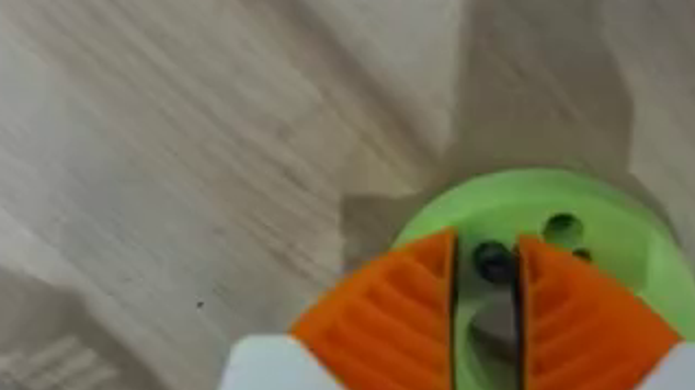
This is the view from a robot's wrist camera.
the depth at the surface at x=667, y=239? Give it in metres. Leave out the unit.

0.200

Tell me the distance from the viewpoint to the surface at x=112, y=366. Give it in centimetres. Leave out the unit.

25.3

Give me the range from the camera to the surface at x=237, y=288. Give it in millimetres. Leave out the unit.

234

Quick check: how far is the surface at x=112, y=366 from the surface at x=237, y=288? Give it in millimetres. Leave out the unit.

51

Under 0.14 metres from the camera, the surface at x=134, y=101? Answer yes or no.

no

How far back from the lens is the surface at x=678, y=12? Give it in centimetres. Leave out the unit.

18.2

